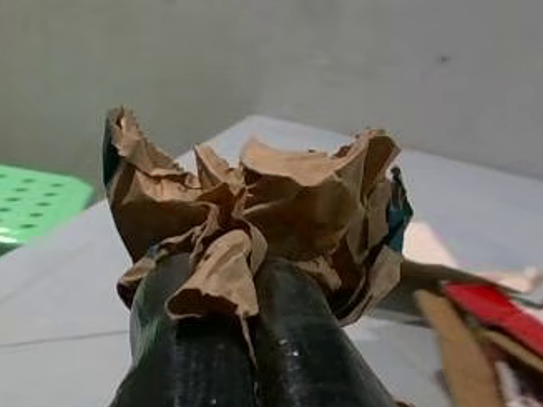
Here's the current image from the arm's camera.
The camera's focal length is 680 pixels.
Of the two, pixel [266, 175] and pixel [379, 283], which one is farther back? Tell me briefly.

Pixel [379, 283] is the more distant one.

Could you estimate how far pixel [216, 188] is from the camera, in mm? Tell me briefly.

The depth is 122 mm.

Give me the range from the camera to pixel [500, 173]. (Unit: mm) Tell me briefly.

Somewhere near 914 mm.

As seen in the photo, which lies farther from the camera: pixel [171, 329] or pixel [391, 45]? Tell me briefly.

My answer is pixel [391, 45].

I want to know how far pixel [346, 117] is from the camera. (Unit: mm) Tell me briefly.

926 mm from the camera.

